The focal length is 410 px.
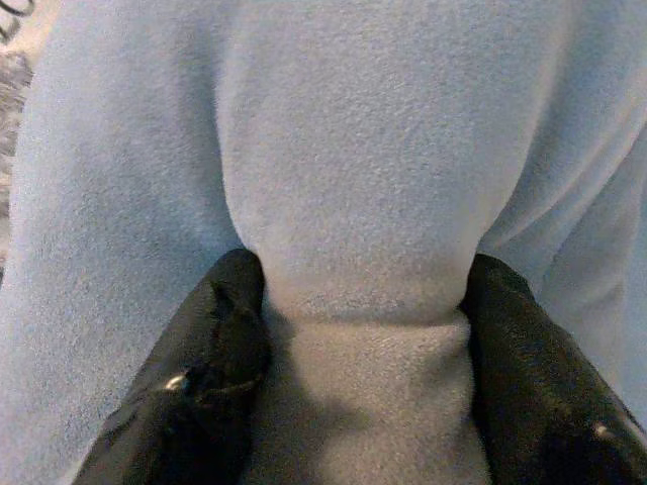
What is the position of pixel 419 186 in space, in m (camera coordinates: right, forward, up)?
(0.015, 0.065, 0.008)

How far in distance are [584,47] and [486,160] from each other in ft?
0.098

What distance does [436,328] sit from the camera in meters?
0.072

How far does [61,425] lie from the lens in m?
0.088

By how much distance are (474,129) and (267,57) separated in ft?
0.120

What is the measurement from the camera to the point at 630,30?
73 mm

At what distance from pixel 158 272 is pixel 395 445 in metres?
0.061

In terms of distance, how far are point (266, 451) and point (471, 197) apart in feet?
0.180

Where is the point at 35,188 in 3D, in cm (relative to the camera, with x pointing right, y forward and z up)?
(-6.5, 9.3, 1.1)

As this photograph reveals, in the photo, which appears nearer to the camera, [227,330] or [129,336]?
[227,330]

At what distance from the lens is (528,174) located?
81mm

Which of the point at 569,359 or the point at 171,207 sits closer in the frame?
the point at 569,359

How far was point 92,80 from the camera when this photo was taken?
3.46 inches

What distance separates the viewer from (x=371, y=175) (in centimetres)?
6.6

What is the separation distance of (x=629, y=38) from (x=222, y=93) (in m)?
0.074

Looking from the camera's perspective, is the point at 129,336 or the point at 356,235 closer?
the point at 356,235

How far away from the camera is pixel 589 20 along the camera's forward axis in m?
0.070

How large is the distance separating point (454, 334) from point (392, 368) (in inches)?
0.50

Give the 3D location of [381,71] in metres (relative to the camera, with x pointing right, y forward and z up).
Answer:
(0.009, 0.064, 0.026)

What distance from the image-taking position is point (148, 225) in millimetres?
90

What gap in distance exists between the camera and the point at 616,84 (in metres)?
0.077
